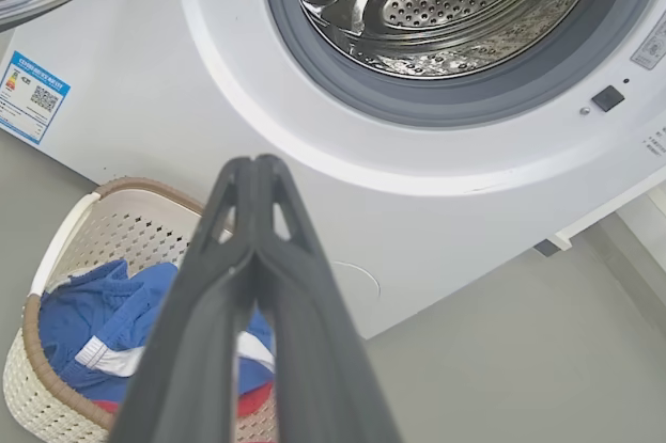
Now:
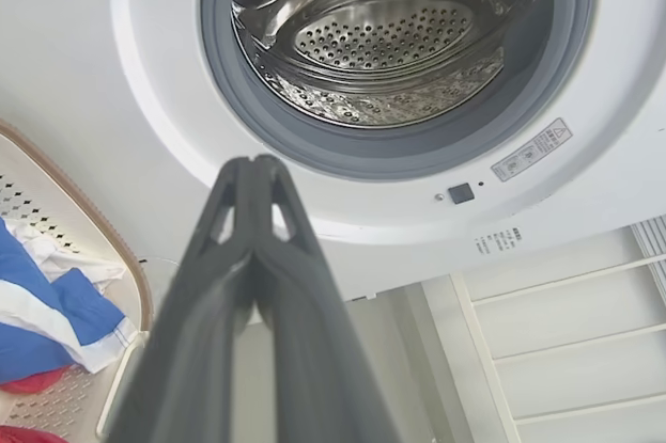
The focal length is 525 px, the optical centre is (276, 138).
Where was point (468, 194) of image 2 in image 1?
[616, 97]
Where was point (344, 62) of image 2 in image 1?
[441, 17]
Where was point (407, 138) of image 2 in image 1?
[525, 63]
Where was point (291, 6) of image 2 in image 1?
out of view
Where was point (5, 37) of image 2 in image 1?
[125, 109]
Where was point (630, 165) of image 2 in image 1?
out of view
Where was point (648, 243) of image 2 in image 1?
out of view
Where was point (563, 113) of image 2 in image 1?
out of view
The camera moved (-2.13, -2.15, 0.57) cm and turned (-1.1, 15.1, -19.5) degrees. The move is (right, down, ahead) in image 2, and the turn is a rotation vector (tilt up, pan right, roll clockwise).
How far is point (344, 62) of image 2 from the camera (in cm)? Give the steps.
In image 1: (441, 17)
Lens distortion: small
With the camera's turn undone = (441, 17) rotated by (1.1, -15.1, 19.5) degrees = (331, 50)
Parallax in x = 331 - 344 = -13 px
Pixels from centre = 331 - 276 = 55 px
Depth = (focal length × move right - pixels from centre × move ahead) / parallax = (525 × (-2.13) - 55 × 0.57) / (-13) = (-1118.25 - 31.35) / (-13) = -1149.6 / (-13) = 88.4 cm
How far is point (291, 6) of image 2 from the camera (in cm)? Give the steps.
In image 1: out of view, so can't triangulate
Estimated depth ≈ 86.9 cm
